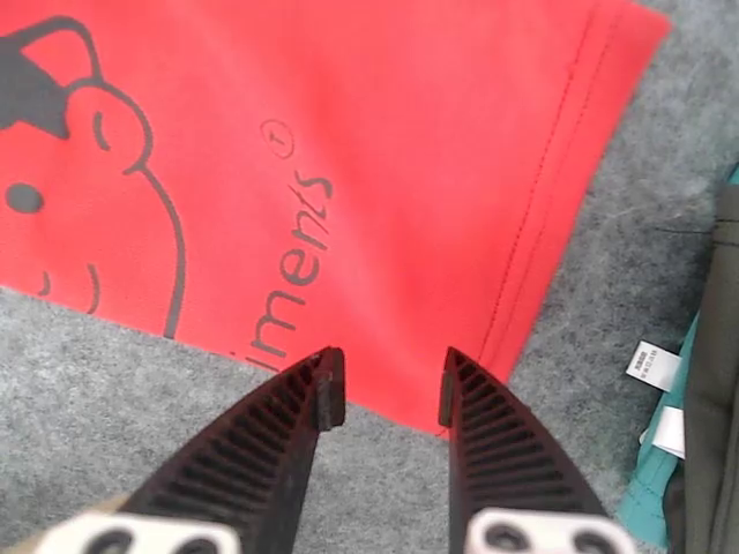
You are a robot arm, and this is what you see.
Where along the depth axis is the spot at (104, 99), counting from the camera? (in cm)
15.7cm

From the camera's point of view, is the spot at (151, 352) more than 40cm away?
nope

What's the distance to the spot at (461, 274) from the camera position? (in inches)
7.0in

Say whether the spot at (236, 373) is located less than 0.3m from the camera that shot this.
yep

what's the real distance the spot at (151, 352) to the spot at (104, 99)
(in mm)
82mm

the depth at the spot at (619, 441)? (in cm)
20.3cm

